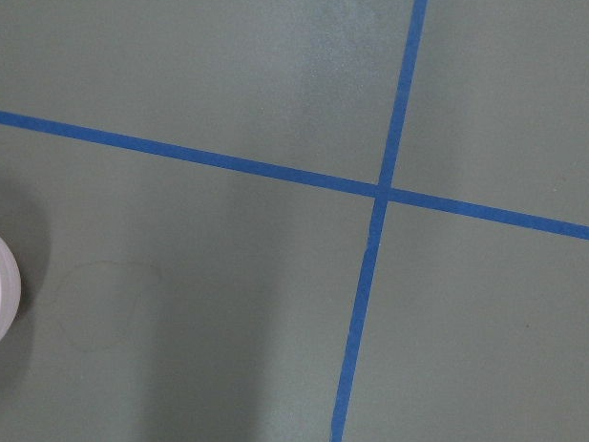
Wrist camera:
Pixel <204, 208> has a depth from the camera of 33.7 centimetres.
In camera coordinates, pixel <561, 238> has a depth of 33.4 centimetres.
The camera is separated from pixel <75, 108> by 34.0 centimetres.
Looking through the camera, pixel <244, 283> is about 33.6 centimetres away.
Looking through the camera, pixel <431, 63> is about 33.8 centimetres away.
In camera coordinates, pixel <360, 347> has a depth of 33.4 centimetres.
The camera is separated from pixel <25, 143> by 34.0 centimetres.
